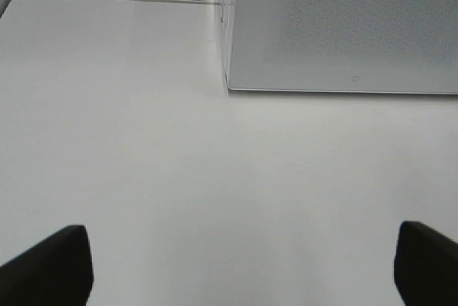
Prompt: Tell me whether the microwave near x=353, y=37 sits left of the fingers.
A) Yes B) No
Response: B) No

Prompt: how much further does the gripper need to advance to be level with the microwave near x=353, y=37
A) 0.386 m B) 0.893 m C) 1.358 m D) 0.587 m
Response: A) 0.386 m

